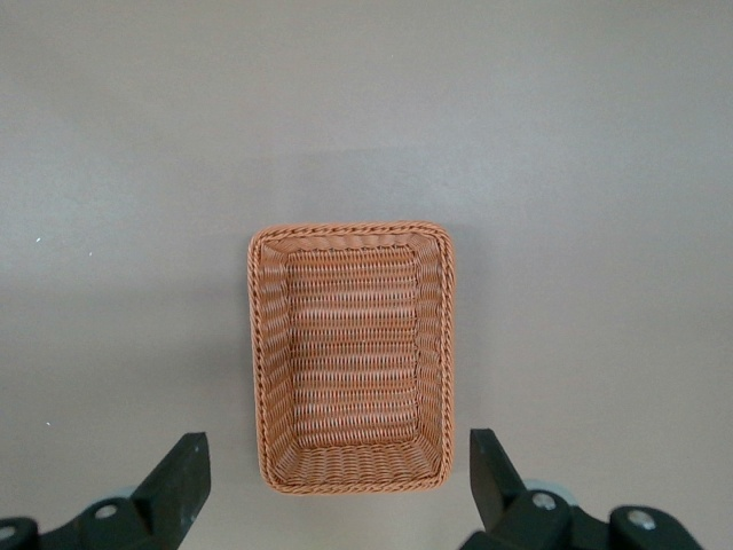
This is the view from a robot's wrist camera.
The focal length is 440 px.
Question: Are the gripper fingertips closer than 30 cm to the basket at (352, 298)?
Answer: Nope.

